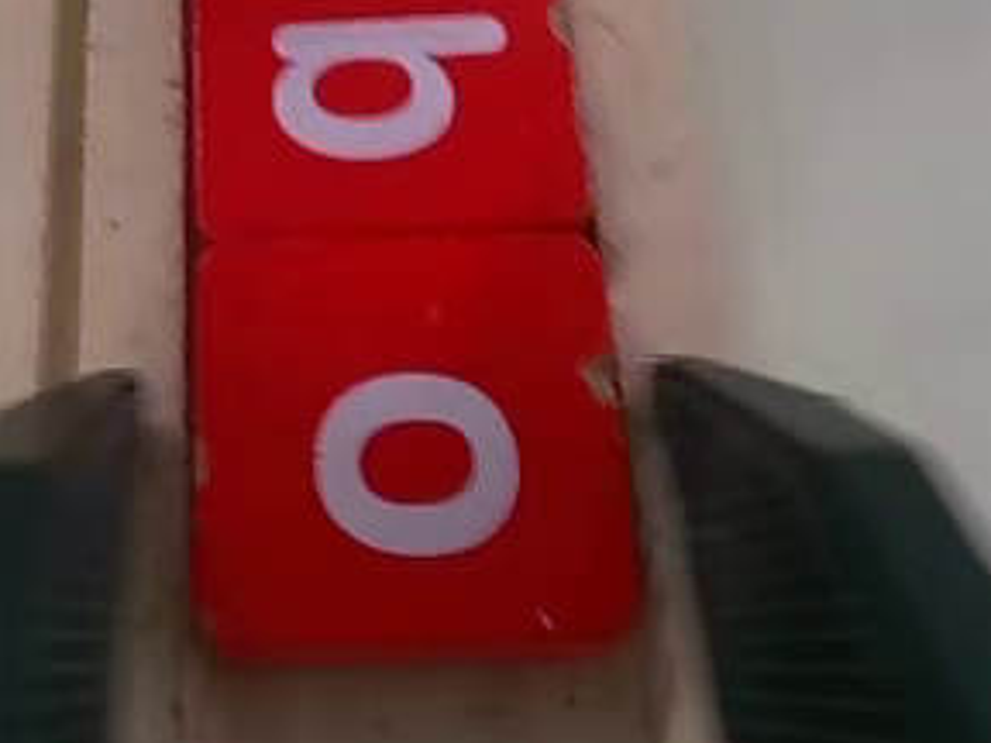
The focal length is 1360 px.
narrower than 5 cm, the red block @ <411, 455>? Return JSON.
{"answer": true}

